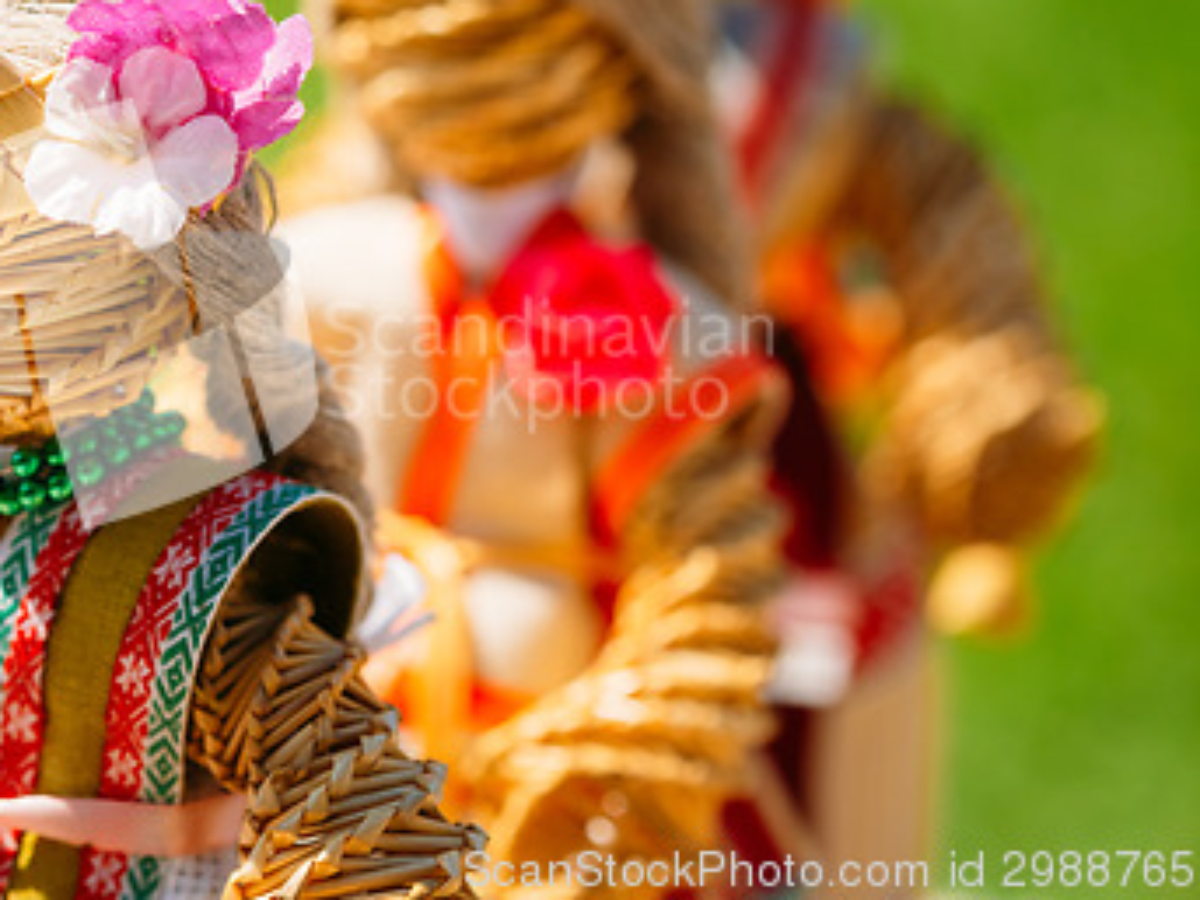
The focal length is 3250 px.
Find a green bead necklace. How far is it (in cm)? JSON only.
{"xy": [29, 464], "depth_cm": 51.6}
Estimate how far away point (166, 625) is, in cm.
50.1
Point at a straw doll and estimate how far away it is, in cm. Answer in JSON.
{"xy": [547, 309], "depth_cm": 63.9}
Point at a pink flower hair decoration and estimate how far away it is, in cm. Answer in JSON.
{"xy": [162, 110], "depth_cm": 47.8}
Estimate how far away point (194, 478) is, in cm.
51.3
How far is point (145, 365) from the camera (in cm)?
50.3
